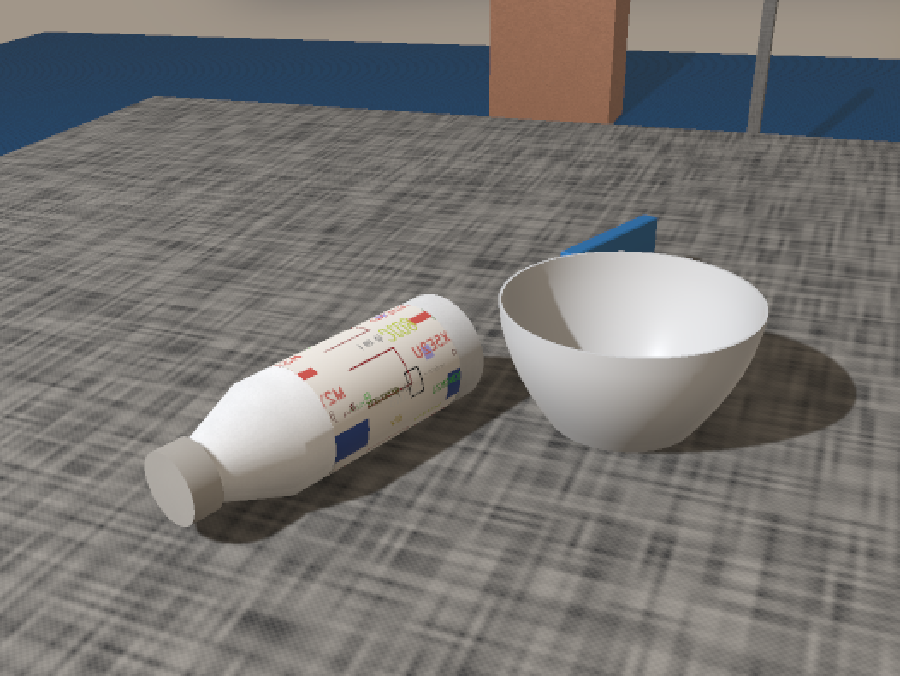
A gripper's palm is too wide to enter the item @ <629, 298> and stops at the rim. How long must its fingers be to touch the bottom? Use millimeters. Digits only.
48
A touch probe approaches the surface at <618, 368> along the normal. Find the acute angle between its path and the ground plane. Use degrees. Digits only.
6
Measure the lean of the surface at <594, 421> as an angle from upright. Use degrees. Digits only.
27
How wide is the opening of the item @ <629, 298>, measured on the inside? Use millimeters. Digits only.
104
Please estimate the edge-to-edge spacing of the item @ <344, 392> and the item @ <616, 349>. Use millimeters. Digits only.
11
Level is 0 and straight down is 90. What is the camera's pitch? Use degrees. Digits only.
26
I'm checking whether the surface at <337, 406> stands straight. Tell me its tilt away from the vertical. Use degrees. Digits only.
32
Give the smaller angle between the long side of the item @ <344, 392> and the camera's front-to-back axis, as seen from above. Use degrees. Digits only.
41
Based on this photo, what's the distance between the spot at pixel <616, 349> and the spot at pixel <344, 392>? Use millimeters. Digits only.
149
